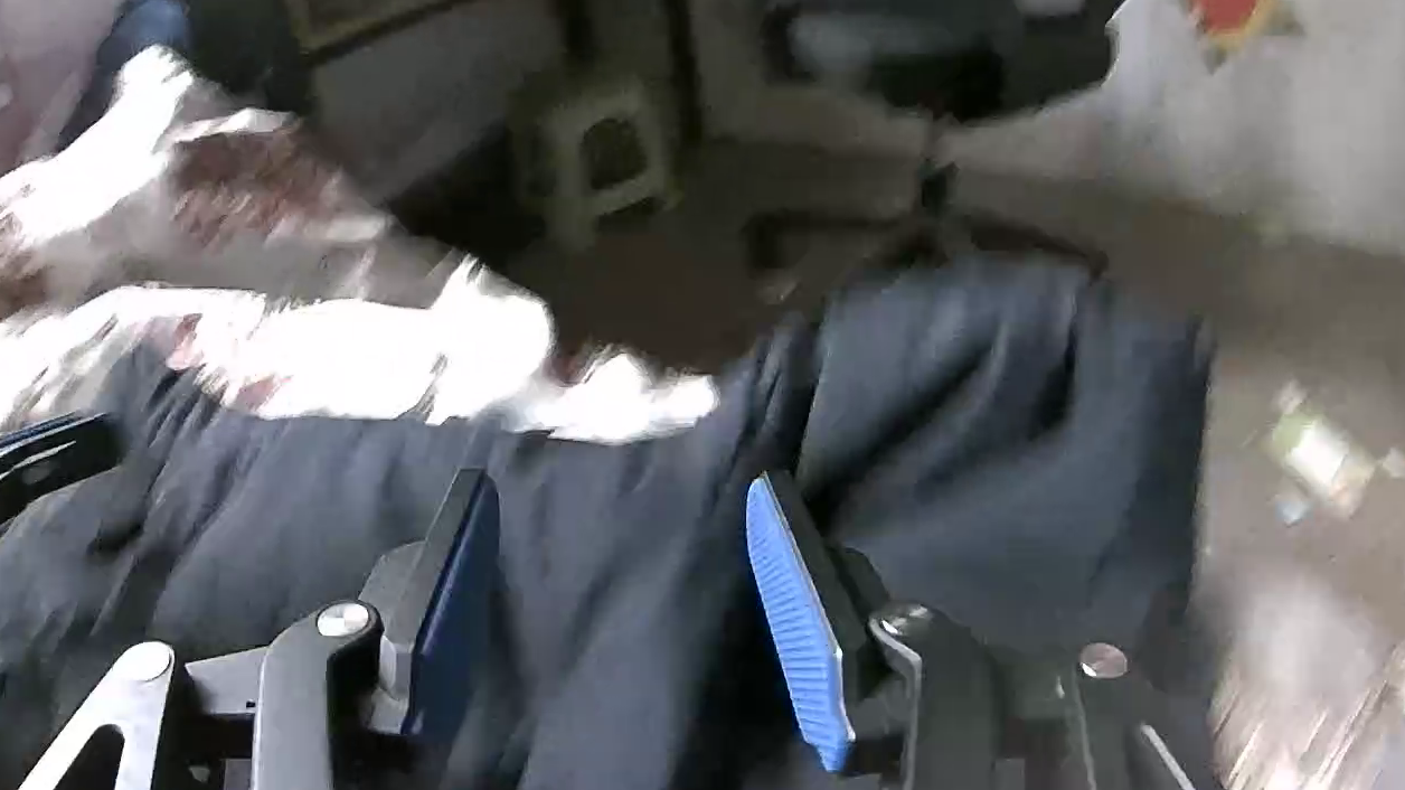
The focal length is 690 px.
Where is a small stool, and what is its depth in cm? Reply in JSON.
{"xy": [590, 148], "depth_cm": 133.4}
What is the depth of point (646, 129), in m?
1.38
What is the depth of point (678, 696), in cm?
13.9
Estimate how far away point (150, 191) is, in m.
0.45
